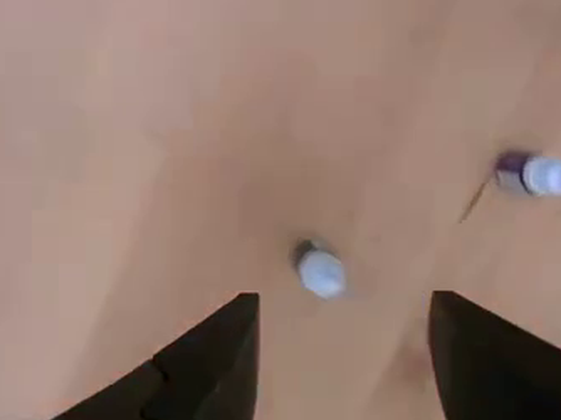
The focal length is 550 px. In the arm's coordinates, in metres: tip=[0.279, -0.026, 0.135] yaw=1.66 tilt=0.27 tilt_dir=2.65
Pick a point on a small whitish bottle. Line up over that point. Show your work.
Small whitish bottle: at (321, 271)
Where the gripper would land: (255, 224)
Offset right in the picture ~ 0.027 m
Offset up in the picture ~ -0.019 m
Picture right, in the arm's axes = (cos(yaw), sin(yaw)) = (cos(1.66), sin(1.66)) = (-0.089, 0.996)
Picture up, in the arm's axes = (-sin(yaw), cos(yaw)) = (-0.996, -0.089)
Move = offset right * picture right + offset up * picture up = 0.027 * (-0.089, 0.996) + (-0.019) * (-0.996, -0.089) = (0.017, 0.029) m
New position = tip + move = (0.279, -0.026) + (0.017, 0.029) = (0.296, 0.003) m
Distance to move = sqrt(0.017**2 + 0.029**2) = 0.034 m
Lined up before moving (within 0.02 m)? 0.034 >= 0.02, so no
